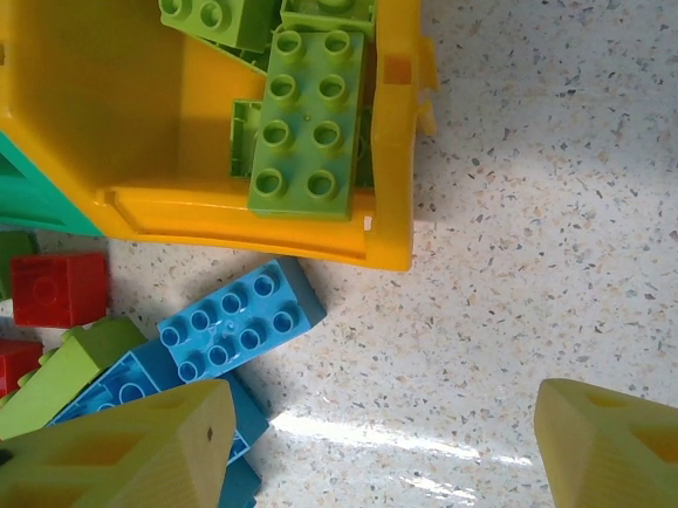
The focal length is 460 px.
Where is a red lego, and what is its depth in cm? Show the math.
Pixel: (61, 290)
Opposite edges: (58, 255), (62, 328)
Size in the image = √((62 − 58)² + (328 − 255)²) = 73 px
True size ≈ 3.2 cm
Depth = focal length × true size / size in the image = 460 × 3.2 / 73 = 20.2 cm
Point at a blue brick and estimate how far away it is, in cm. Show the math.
Pixel: (266, 308)
Opposite edges: (174, 358), (310, 285)
Size in the image = √((310 − 174)² + (358 − 285)²) = 154 px
True size ≈ 6.6 cm
Depth = focal length × true size / size in the image = 460 × 6.6 / 154 = 19.7 cm
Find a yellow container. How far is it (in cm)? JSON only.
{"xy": [115, 103], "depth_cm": 16.5}
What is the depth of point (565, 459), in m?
0.08
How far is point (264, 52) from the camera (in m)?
0.17
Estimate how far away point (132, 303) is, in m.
0.22
